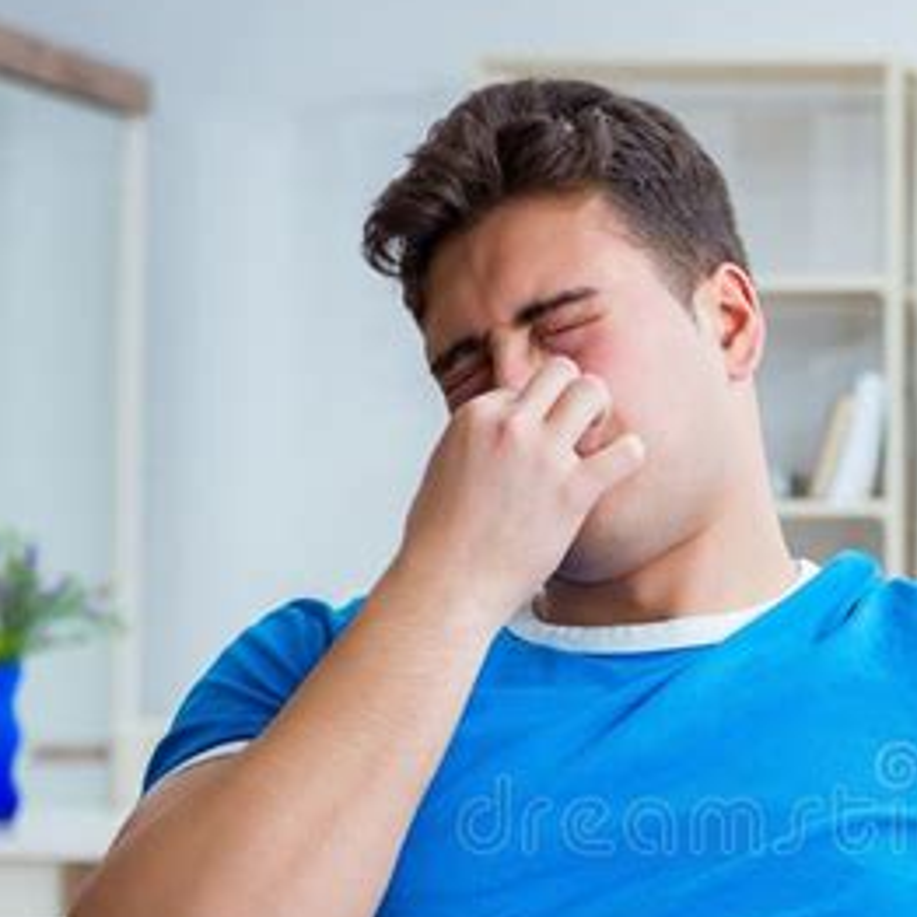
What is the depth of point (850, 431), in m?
4.99
